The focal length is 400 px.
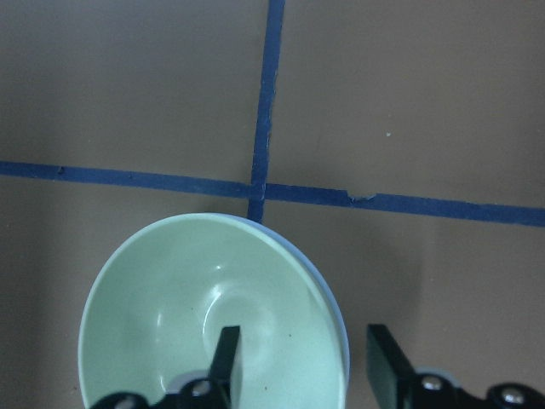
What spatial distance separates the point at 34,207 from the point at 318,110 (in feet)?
0.673

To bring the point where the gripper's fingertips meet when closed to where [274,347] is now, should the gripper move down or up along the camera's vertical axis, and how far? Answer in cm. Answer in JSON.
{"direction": "down", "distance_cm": 2.3}

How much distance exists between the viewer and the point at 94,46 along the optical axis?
26.4 cm

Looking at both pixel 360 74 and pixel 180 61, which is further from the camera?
pixel 180 61

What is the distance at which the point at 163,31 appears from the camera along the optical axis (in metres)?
0.255

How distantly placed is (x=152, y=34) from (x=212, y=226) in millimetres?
142

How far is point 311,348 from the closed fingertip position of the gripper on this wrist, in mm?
52

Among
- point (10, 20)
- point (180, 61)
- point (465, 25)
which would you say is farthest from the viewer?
point (10, 20)

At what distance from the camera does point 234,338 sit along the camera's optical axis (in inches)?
5.68

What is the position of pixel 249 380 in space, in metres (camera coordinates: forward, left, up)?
(0.225, 0.014, -0.100)

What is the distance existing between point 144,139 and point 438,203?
0.608 ft

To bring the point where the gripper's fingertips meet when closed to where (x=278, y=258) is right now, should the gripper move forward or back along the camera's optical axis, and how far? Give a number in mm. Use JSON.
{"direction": "forward", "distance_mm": 47}

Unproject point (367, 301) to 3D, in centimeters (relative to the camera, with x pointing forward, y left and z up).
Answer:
(23.2, -5.4, -5.7)

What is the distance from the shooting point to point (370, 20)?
0.753 ft

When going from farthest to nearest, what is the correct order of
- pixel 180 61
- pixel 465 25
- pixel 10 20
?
pixel 10 20, pixel 180 61, pixel 465 25

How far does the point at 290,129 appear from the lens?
9.43 inches

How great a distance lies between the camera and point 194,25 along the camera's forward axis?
250mm

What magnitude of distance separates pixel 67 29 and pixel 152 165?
0.370 feet

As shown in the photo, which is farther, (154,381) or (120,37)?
(120,37)

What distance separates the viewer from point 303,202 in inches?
9.37

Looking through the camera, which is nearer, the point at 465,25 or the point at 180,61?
the point at 465,25

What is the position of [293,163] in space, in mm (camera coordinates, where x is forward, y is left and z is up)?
(239, -12, 25)

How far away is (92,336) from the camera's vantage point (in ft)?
0.682

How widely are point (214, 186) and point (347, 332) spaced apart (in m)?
0.120

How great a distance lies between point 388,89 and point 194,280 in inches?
6.24

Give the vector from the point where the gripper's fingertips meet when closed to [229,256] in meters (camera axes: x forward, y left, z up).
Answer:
(0.064, 0.037, 0.028)

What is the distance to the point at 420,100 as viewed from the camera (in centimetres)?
22.5
